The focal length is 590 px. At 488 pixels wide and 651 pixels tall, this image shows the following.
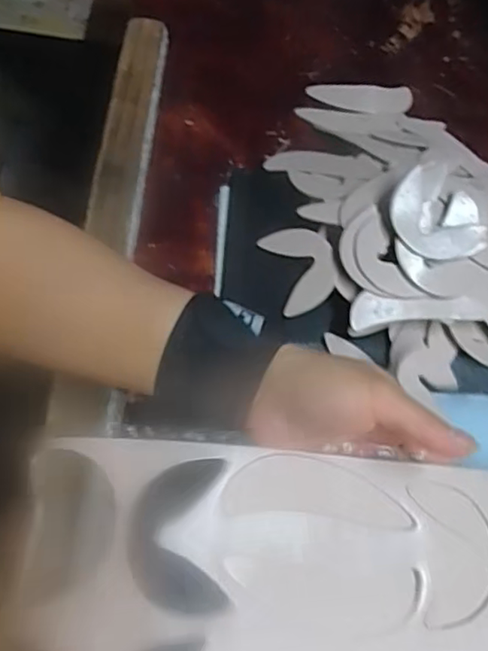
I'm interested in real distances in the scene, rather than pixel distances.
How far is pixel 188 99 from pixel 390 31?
22.8 cm

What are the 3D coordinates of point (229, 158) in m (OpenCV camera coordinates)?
(-0.012, -0.140, 0.484)

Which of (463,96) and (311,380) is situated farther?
(463,96)

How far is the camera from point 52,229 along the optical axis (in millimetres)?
307

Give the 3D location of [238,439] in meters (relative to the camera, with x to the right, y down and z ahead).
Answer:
(-0.003, 0.056, 0.296)

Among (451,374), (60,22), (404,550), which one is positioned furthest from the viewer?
(60,22)

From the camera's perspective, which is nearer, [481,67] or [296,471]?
[296,471]

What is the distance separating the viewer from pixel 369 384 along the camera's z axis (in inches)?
11.08

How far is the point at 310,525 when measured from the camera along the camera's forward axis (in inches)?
11.92

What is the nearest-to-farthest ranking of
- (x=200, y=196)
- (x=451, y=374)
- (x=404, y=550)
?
(x=404, y=550)
(x=451, y=374)
(x=200, y=196)

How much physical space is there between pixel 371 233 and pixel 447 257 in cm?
5.4

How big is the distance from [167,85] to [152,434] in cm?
34.8

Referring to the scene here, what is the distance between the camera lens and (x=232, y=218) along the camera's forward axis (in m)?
0.462

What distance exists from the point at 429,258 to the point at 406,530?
0.595ft

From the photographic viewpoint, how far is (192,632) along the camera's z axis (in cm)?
27.0

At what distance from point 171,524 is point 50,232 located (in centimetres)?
15.9

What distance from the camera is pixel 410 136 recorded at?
502mm

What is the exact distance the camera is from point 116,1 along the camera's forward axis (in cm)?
83.9

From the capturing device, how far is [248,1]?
0.573 meters

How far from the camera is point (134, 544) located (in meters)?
0.281

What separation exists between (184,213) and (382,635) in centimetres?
30.9

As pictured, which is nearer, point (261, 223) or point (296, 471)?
point (296, 471)

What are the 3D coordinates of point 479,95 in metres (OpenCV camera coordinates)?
(0.227, -0.222, 0.556)
